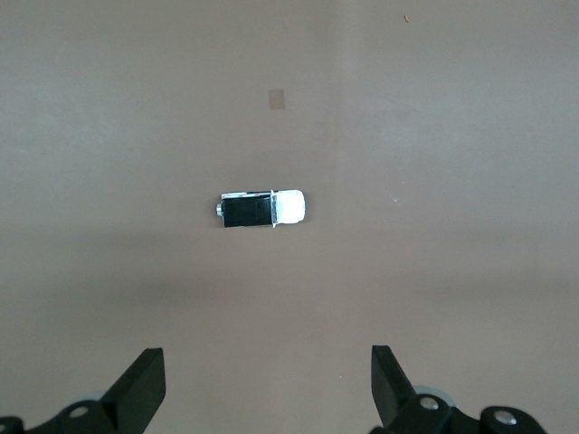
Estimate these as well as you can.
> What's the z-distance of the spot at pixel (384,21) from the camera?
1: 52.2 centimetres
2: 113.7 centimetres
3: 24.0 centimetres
1: 52.2 centimetres
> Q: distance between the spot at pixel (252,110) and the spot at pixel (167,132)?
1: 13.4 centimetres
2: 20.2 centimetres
1: 13.4 centimetres
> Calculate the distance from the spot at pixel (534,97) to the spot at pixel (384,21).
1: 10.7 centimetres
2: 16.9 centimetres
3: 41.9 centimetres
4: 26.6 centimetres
4: 26.6 centimetres
